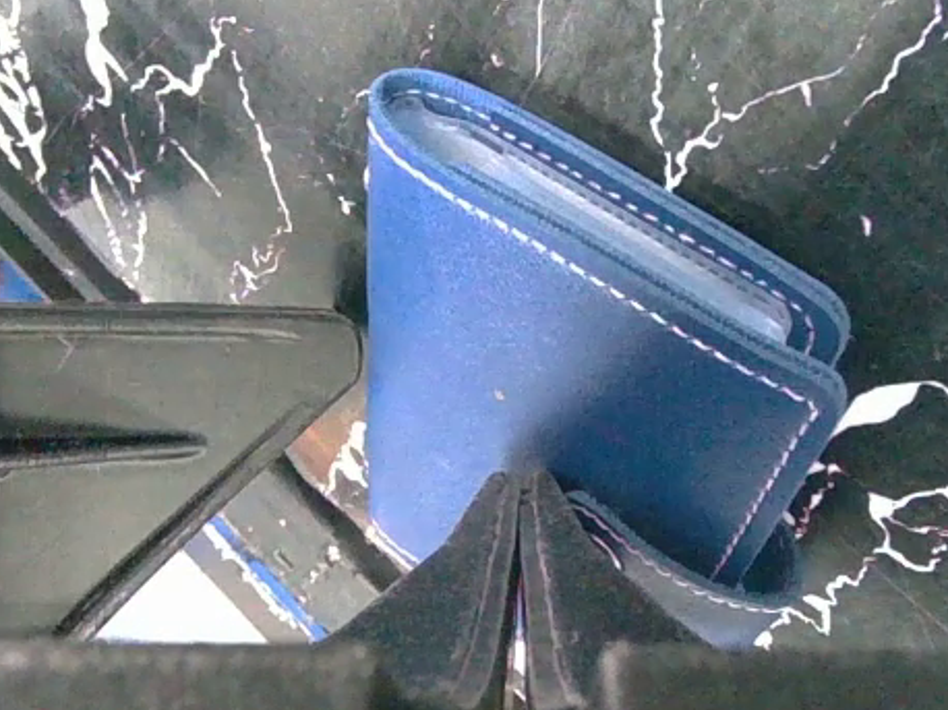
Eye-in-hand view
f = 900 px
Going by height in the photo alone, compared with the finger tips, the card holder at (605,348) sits higher.
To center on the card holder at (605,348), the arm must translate right.
